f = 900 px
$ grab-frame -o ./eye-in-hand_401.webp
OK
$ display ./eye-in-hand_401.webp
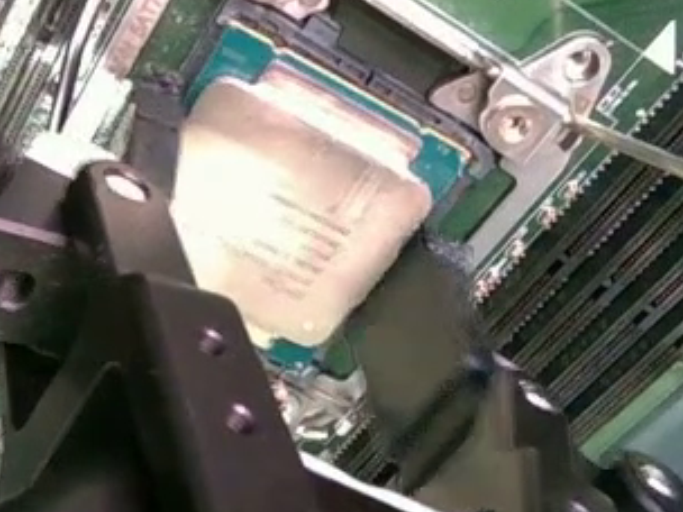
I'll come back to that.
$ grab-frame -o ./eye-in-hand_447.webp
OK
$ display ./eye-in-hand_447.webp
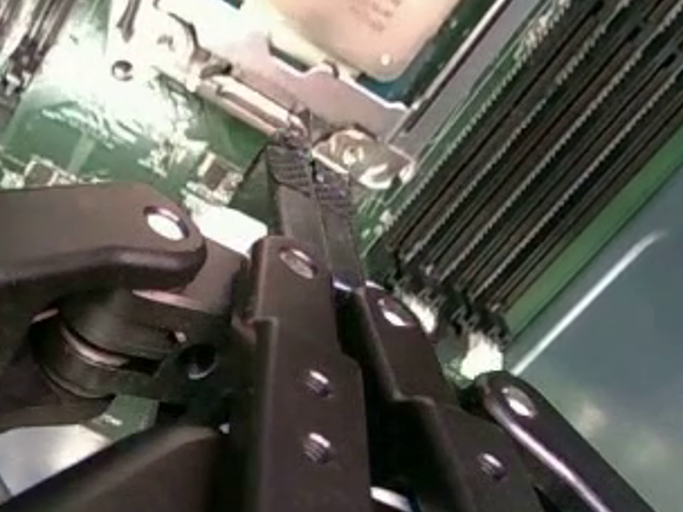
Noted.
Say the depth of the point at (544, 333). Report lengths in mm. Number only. 228
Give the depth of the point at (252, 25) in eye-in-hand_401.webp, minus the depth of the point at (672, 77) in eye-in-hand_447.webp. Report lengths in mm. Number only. -66
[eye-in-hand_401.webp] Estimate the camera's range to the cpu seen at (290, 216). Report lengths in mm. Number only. 146
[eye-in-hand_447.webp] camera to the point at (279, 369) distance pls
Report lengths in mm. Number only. 93
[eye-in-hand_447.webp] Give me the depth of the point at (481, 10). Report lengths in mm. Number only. 190
